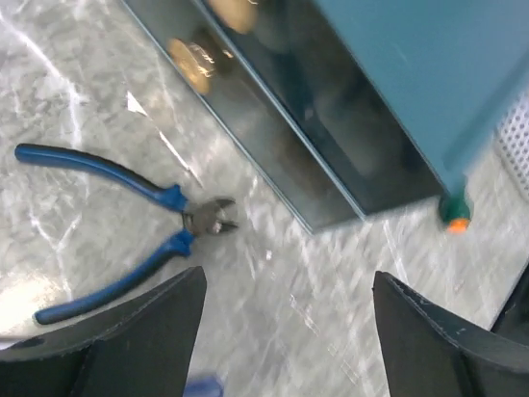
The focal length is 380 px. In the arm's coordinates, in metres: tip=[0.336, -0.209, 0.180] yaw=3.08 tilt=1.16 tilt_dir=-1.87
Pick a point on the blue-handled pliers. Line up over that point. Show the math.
Blue-handled pliers: at (201, 219)
Spot straight below the gripper: (192, 295)
Error right in the picture ~ -0.002 m
Error up in the picture ~ 0.056 m
Picture right, in the arm's axes = (cos(yaw), sin(yaw)) = (cos(3.08), sin(3.08)) = (-0.998, 0.062)
Picture up, in the arm's axes = (-sin(yaw), cos(yaw)) = (-0.062, -0.998)
Move = error right * picture right + error up * picture up = -0.002 * (-0.998, 0.062) + 0.056 * (-0.062, -0.998) = (-0.001, -0.056) m
Goal = tip + move = (0.336, -0.209) + (-0.001, -0.056) = (0.335, -0.265) m
Length of the move = sqrt((-0.001)**2 + (-0.056)**2) = 0.056 m
Already lined up (within 0.02 m)? 0.056 >= 0.02, so no
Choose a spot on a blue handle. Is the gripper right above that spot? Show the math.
Blue handle: at (38, 154)
Spot straight below the gripper: (192, 295)
Error right in the picture ~ -0.110 m
Error up in the picture ~ 0.084 m
Picture right, in the arm's axes = (cos(yaw), sin(yaw)) = (cos(3.08), sin(3.08)) = (-0.998, 0.062)
Picture up, in the arm's axes = (-sin(yaw), cos(yaw)) = (-0.062, -0.998)
Move = error right * picture right + error up * picture up = -0.110 * (-0.998, 0.062) + 0.084 * (-0.062, -0.998) = (0.105, -0.091) m
Goal = tip + move = (0.336, -0.209) + (0.105, -0.091) = (0.441, -0.300) m
Length of the move = sqrt(0.105**2 + (-0.091)**2) = 0.139 m
Lined up (within 0.02 m)? 0.139 >= 0.02, so no
